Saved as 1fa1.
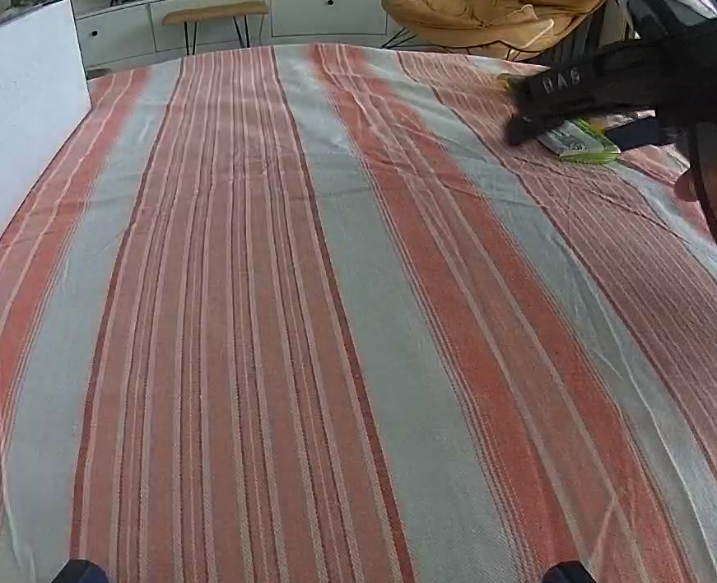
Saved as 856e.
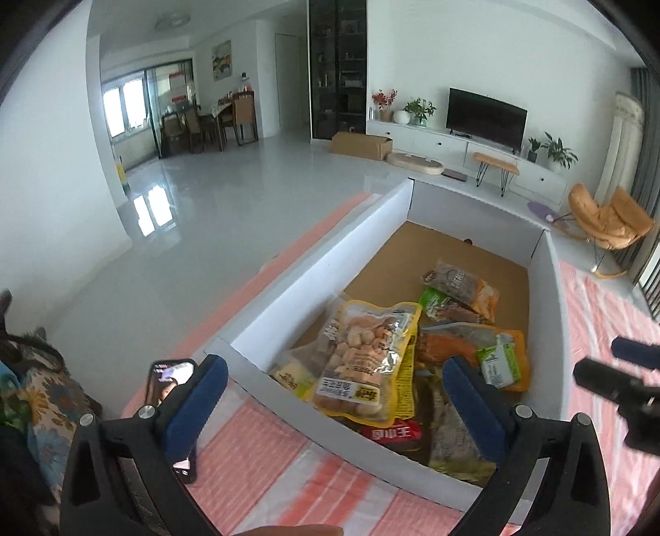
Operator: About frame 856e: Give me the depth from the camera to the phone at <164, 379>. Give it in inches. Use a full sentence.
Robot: From where the picture was taken, the phone at <164, 379> is about 10.2 inches away.
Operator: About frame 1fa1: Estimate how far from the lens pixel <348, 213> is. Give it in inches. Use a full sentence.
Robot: Pixel <348, 213> has a depth from the camera of 8.4 inches.
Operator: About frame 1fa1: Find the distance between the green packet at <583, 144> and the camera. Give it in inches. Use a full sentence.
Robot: By my estimate, the green packet at <583, 144> is 11.2 inches from the camera.
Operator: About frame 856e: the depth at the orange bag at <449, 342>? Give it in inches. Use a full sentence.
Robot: The orange bag at <449, 342> appears at a camera distance of 10.7 inches.
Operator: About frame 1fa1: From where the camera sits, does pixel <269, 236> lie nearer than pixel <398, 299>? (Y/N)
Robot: N
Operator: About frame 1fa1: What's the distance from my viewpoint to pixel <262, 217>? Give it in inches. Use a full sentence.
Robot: Measured from the camera, pixel <262, 217> is 8.2 inches away.
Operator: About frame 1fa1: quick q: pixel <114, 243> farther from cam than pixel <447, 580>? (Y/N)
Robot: Y
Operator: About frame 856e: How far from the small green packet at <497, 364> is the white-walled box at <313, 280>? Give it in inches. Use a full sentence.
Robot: Measured in 3D, the distance from the white-walled box at <313, 280> to the small green packet at <497, 364> is 9.6 inches.
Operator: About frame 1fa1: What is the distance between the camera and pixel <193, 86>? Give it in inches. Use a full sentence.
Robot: The depth of pixel <193, 86> is 14.4 inches.
